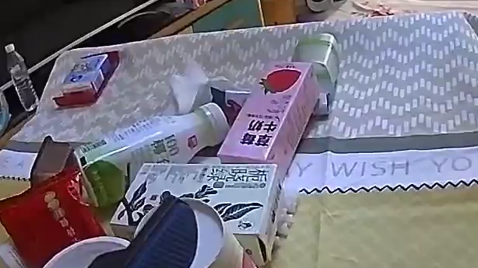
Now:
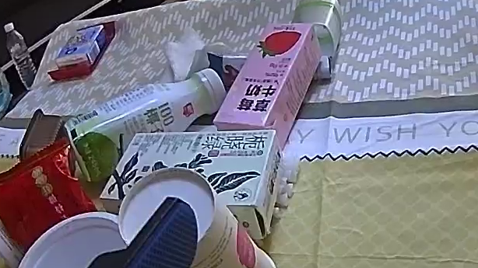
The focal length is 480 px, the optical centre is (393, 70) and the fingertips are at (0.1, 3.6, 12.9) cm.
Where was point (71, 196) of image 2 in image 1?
[81, 221]
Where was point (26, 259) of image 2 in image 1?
out of view
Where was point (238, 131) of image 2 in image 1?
[241, 164]
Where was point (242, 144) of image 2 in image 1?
[245, 177]
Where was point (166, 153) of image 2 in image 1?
[173, 183]
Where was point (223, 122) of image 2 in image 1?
[227, 155]
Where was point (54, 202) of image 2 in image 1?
[66, 225]
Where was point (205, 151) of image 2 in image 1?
[210, 183]
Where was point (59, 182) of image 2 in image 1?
[71, 206]
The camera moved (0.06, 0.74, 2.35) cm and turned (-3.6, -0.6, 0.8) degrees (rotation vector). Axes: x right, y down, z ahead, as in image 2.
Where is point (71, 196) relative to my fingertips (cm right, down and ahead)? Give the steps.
In image 1: (81, 221)
Lens distortion: too large to triangulate
Estimated depth ≈ 26.4 cm
Right of the camera ≈ -21.9 cm
Down from the camera ≈ 8.6 cm
Offset = (right, down, depth) − fingertips = (-21.9, 8.6, 26.4) − (0.1, 3.6, 12.9) = (-22.0, 5.0, 13.5) cm
Between the fingers? no
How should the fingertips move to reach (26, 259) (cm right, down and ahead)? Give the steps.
In image 1: out of view, so can't triangulate
Estimated depth ≈ 21.6 cm
Right of the camera ≈ -23.0 cm
Down from the camera ≈ 11.9 cm
Offset = (right, down, depth) − fingertips = (-23.0, 11.9, 21.6) − (0.1, 3.6, 12.9) = (-23.1, 8.3, 8.7) cm
Between the fingers? no
